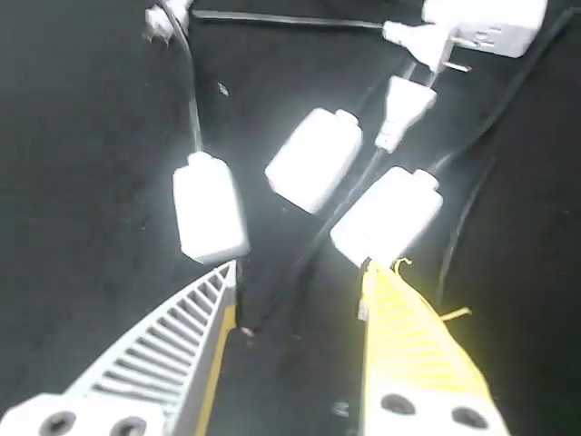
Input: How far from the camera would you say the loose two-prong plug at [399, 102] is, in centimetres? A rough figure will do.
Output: 21 cm
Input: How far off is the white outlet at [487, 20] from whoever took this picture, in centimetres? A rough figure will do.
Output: 21 cm
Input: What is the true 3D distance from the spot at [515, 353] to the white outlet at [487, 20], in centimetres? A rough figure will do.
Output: 16 cm
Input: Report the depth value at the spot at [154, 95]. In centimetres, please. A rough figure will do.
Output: 27 cm
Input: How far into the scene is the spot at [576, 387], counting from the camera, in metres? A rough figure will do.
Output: 0.17 m
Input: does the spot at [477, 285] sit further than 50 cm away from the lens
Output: no
